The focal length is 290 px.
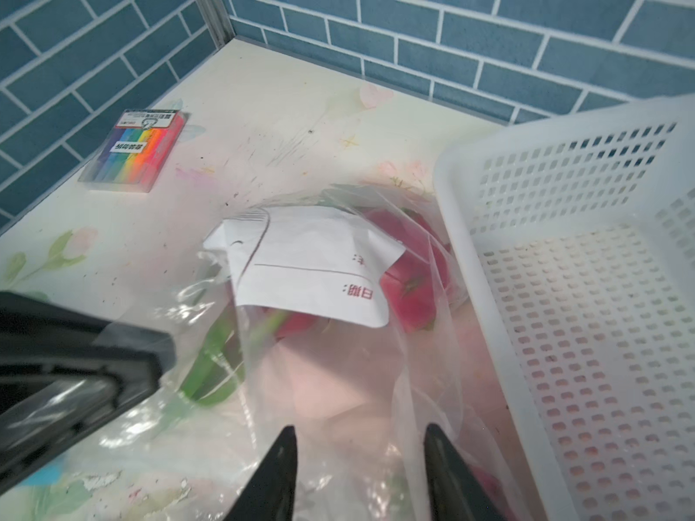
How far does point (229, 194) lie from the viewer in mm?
387

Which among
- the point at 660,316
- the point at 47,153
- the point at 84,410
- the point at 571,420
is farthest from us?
the point at 47,153

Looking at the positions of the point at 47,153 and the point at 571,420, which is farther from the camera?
the point at 47,153

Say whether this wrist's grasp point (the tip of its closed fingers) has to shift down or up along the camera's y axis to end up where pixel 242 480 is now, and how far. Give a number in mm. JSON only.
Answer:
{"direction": "down", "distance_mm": 115}

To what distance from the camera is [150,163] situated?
0.407 metres

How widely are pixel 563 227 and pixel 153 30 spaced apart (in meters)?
0.676

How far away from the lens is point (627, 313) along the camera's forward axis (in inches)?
10.39

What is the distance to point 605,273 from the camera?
0.284 metres

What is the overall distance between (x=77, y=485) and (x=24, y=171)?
0.429m

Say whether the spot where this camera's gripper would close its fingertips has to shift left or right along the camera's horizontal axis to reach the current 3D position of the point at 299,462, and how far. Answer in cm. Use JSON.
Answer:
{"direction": "left", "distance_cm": 3.7}

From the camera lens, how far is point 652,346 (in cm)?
24.7

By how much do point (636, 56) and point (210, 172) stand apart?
0.502m

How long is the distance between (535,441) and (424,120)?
0.375 m

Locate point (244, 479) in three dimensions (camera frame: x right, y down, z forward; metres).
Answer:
(-0.084, 0.167, 0.235)

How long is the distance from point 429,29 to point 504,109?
0.143 meters

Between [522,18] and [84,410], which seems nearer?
[84,410]

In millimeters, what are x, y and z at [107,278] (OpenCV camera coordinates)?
(-279, 20, 345)

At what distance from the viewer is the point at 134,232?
373 mm

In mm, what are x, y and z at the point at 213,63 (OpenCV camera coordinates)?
(-235, -322, 529)

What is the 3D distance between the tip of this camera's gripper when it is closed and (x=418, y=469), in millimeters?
130

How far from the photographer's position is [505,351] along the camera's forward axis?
0.552 feet

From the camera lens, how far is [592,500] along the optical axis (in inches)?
8.24

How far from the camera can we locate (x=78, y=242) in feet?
1.227

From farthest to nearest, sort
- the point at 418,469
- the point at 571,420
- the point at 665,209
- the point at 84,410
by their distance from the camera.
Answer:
the point at 665,209 → the point at 571,420 → the point at 418,469 → the point at 84,410

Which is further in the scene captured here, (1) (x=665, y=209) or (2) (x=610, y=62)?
(2) (x=610, y=62)

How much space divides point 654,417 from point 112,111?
2.557ft

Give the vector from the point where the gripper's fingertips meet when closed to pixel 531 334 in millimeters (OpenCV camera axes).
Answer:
(169, 12, 176)
